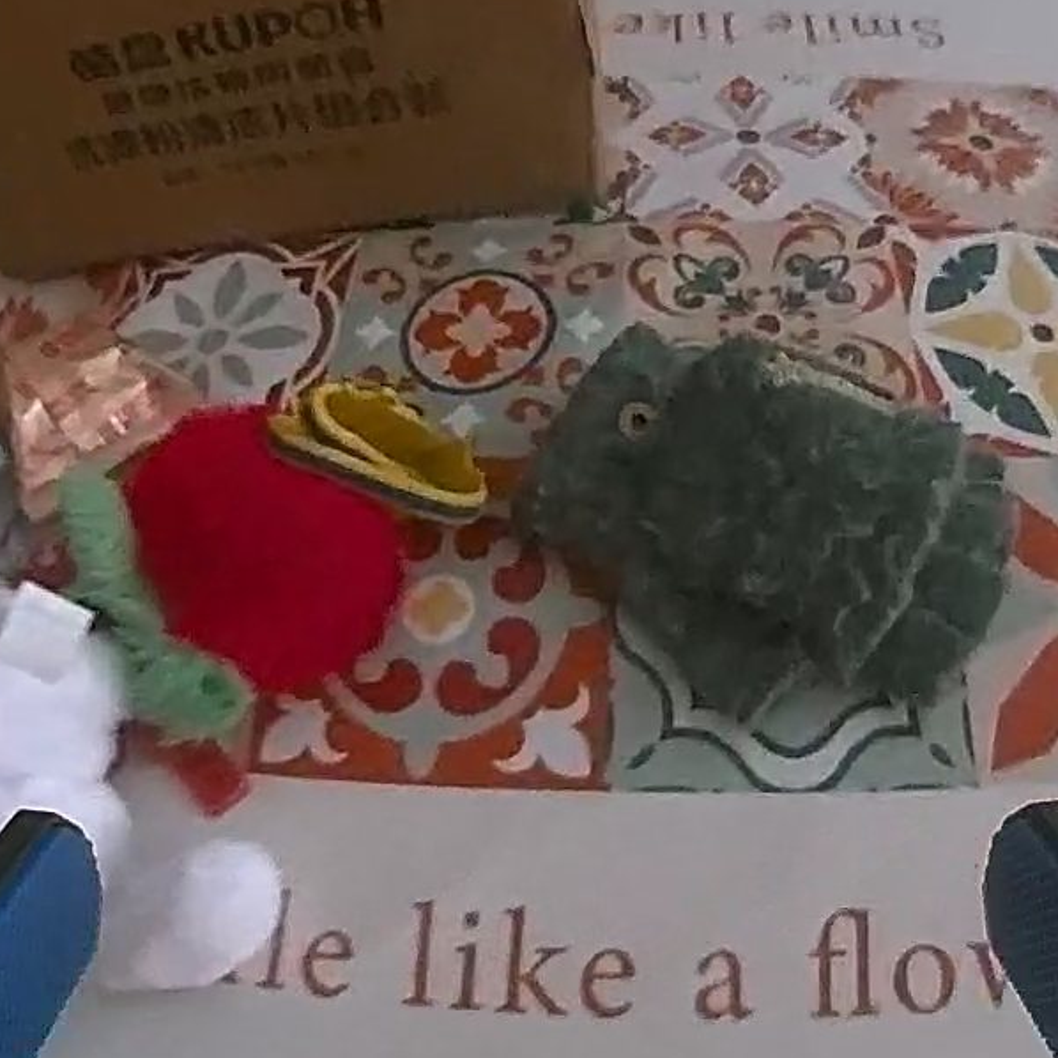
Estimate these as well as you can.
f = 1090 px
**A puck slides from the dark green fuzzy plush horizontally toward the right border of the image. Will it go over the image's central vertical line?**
no

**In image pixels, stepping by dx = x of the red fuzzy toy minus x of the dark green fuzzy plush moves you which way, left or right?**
left

